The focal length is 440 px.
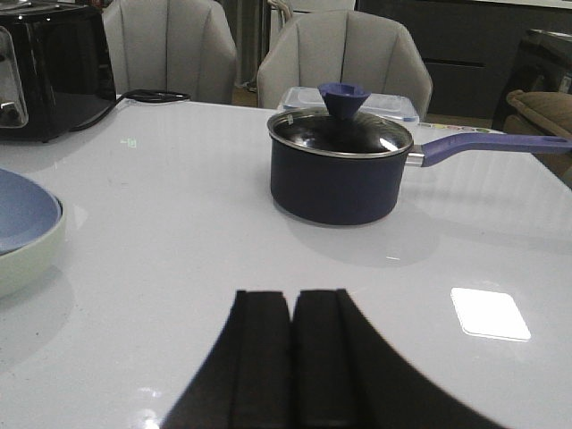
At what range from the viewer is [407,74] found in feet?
3.98

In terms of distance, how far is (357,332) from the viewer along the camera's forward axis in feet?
0.31

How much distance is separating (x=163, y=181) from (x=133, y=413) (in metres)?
0.34

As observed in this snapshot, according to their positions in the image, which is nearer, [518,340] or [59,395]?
[59,395]

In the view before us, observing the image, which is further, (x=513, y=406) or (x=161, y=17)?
(x=161, y=17)

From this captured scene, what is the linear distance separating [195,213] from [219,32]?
41.77 inches

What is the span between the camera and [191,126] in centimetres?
77.4

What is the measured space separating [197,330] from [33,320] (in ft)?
0.42

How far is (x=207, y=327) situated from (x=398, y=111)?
0.45m

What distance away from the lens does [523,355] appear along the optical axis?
1.145 ft

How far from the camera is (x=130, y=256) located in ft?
1.40

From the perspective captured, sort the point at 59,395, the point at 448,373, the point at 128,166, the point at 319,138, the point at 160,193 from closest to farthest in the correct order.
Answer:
the point at 59,395
the point at 448,373
the point at 319,138
the point at 160,193
the point at 128,166

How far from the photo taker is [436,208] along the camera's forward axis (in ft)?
1.84

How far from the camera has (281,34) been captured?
1.25 m

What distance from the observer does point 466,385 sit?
318mm

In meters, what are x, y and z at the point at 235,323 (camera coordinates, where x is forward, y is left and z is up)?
(0.100, 0.011, -0.027)

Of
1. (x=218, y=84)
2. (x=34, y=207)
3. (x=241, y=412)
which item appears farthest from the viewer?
(x=218, y=84)

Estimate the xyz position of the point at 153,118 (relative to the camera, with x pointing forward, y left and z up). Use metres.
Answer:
(0.793, 0.233, 0.154)

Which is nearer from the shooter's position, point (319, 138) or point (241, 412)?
point (241, 412)

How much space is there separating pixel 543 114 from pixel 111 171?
1.33 metres

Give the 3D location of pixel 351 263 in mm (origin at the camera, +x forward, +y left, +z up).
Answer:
(444, -69, -59)

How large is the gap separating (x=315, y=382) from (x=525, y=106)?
1648 mm

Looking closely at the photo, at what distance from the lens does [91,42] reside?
71.7cm
